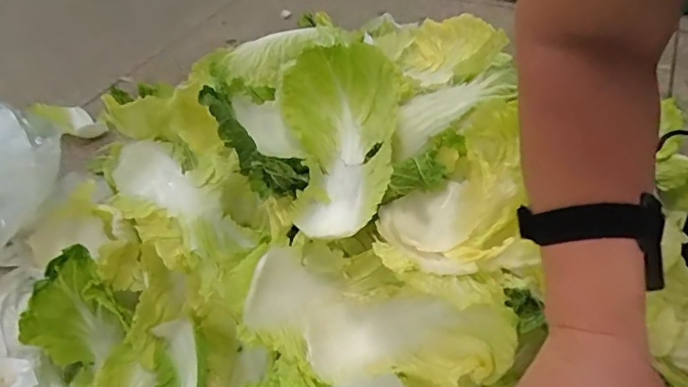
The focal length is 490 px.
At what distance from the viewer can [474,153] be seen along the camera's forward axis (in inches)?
25.29

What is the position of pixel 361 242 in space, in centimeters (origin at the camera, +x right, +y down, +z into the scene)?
(2.2, 6.0, 60.6)

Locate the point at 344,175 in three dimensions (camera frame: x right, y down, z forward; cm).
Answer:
(0.0, -2.3, 62.5)

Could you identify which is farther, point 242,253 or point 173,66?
point 173,66

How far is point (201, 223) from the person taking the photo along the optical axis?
647 mm

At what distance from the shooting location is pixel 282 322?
56.1 centimetres

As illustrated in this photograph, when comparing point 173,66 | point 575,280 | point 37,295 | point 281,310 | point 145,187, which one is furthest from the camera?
point 173,66

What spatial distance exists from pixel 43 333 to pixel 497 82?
2.313 ft

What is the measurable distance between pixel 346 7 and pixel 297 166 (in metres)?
0.895

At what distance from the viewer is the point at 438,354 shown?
1.821 ft

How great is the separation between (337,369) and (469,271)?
0.595ft

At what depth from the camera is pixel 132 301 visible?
697mm

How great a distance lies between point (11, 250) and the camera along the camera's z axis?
0.723 meters

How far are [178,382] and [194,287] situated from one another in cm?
13.4

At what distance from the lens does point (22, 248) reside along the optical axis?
72.5 cm

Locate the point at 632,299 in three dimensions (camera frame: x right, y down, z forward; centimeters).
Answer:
(17.1, 6.3, 29.2)

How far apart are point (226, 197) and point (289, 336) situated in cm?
21.3

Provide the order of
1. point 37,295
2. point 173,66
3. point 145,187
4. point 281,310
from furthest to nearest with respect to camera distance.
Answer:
1. point 173,66
2. point 145,187
3. point 37,295
4. point 281,310

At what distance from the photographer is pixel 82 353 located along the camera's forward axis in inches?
26.61

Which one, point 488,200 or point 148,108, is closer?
point 488,200

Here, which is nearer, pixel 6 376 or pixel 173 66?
pixel 6 376

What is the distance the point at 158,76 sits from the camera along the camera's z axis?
1432 mm

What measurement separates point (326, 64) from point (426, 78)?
195 mm
